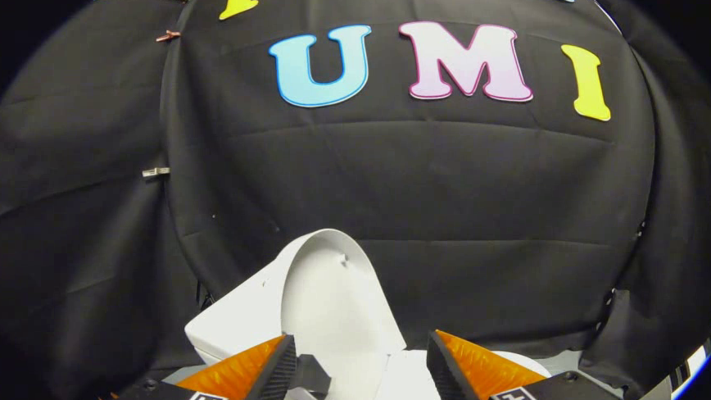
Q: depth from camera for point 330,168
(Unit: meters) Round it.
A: ~0.82 m
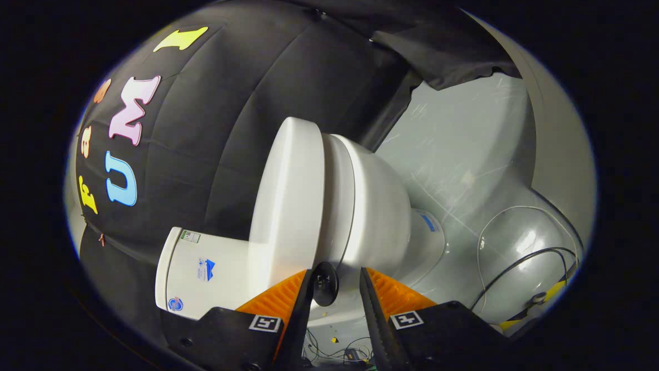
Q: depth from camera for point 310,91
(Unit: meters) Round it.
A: ~0.62 m
